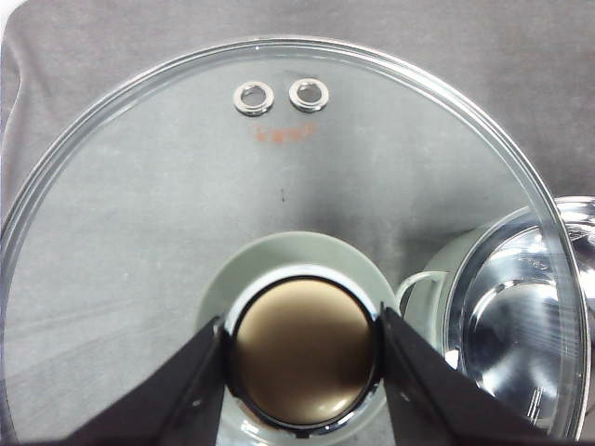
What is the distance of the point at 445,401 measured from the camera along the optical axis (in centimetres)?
7.8

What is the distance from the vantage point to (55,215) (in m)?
0.482

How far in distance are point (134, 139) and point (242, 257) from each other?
1.441 ft

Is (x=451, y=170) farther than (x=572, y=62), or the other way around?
(x=572, y=62)

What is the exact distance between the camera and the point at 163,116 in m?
0.520

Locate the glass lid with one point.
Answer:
(279, 186)

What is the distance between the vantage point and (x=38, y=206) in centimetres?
16.6

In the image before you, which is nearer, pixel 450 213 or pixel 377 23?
pixel 450 213

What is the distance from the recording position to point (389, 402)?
0.102 meters

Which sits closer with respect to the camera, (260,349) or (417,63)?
(260,349)

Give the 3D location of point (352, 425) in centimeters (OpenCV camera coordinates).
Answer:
(1.2, 5.4, 11.3)

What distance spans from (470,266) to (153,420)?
29.9 centimetres

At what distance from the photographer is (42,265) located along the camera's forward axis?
1.527ft

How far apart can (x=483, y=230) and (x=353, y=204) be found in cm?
17.7

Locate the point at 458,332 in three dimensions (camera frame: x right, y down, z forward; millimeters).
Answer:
(113, 83, 320)

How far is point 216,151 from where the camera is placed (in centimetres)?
50.7

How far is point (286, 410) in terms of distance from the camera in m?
0.108

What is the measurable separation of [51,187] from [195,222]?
1.040 ft
